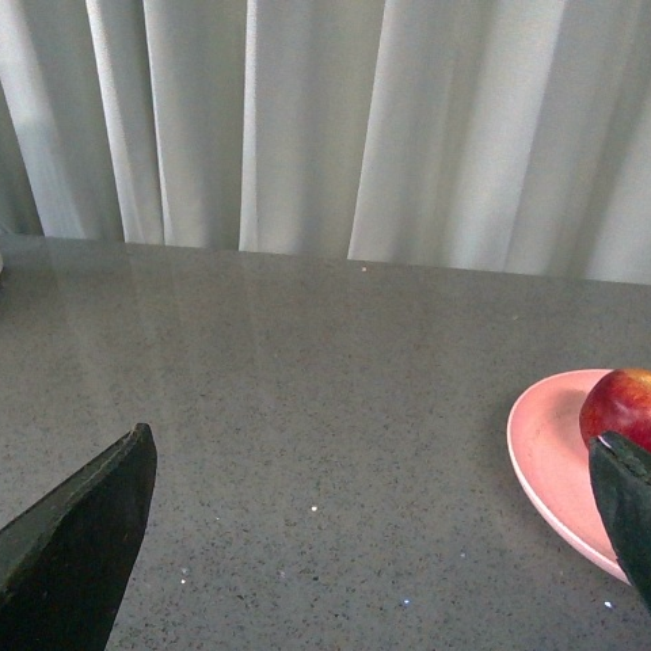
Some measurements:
Prompt: Does the apple lie left or right of the jaws?
Response: right

Prompt: Does the plate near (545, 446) lie left or right of the jaws?
Response: right

Prompt: How far should the end effector advance along its axis to be level with the plate, in inches? Digits only.
Response: 9.9

Prompt: How much more must the gripper move forward for its fingers to be level with the apple, in inches? Digits only.
Response: 8.9

